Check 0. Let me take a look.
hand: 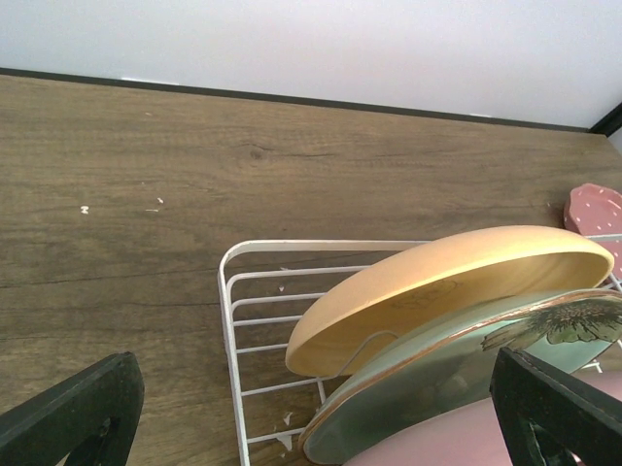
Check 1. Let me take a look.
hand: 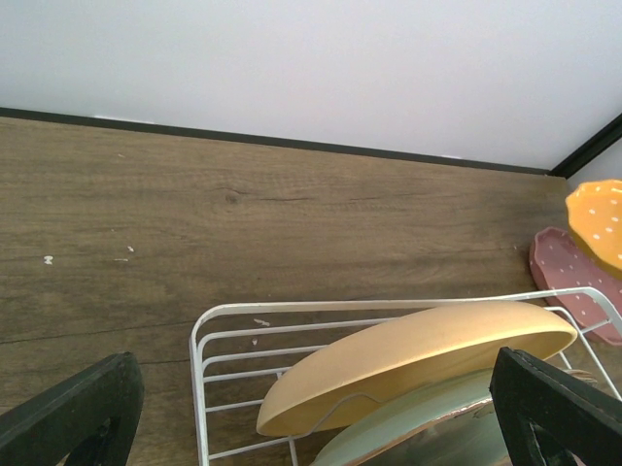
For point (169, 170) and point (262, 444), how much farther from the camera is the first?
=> approximately 120mm
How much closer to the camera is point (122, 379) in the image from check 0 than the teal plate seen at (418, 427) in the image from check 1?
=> 62mm
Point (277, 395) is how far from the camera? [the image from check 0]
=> approximately 291mm
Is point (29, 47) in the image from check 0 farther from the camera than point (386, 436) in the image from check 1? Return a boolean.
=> true
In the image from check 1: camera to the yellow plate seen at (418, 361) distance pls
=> approximately 163mm
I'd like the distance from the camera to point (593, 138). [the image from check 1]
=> approximately 782mm
